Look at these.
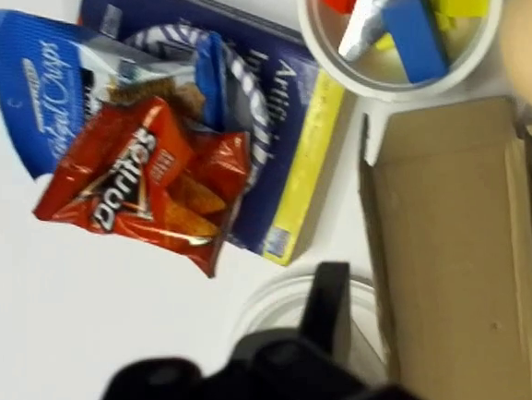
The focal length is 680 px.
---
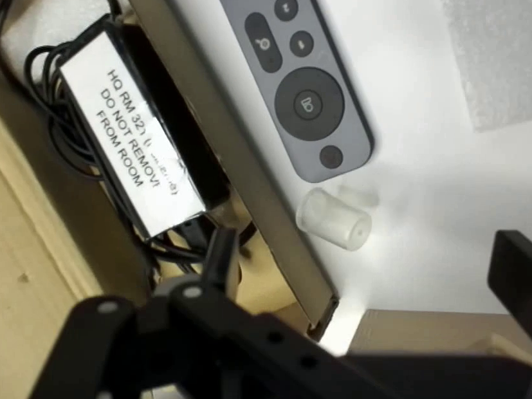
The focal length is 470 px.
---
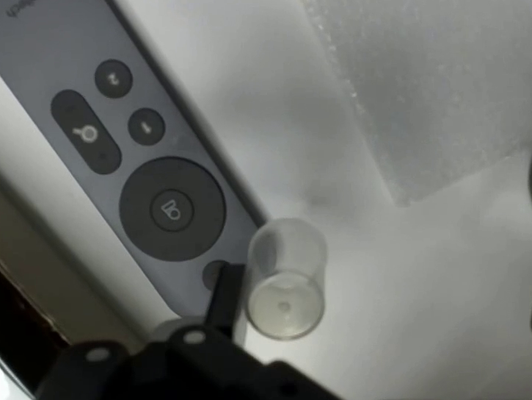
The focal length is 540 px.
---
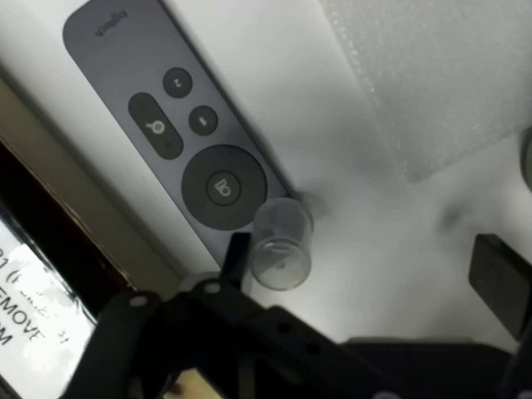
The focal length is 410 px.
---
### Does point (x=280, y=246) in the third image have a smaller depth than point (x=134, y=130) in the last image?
Yes.

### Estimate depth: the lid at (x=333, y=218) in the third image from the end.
Approximately 271 millimeters.

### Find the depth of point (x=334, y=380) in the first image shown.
Approximately 107 millimeters.

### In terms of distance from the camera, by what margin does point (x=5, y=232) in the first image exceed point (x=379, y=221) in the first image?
Approximately 302 millimeters.

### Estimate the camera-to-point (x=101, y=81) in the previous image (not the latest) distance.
Approximately 192 millimeters.

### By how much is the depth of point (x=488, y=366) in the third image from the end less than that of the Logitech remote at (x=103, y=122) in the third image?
102 millimeters.

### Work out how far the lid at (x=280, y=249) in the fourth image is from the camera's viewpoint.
Approximately 144 millimeters.

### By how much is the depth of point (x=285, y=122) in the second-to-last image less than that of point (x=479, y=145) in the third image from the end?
30 millimeters.

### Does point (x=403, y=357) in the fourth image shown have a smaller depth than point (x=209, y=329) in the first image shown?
Yes.

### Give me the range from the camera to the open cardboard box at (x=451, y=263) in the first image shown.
Approximately 500 millimeters.

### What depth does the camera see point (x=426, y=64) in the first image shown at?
Approximately 492 millimeters.

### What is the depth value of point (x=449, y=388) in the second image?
Approximately 87 millimeters.

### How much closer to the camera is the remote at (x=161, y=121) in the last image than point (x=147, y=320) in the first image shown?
557 millimeters.

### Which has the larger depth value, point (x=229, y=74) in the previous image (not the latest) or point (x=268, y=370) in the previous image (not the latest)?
Point (x=229, y=74) in the previous image (not the latest).

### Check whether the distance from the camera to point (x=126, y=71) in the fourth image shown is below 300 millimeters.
Yes.

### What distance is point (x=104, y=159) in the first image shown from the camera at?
Approximately 539 millimeters.

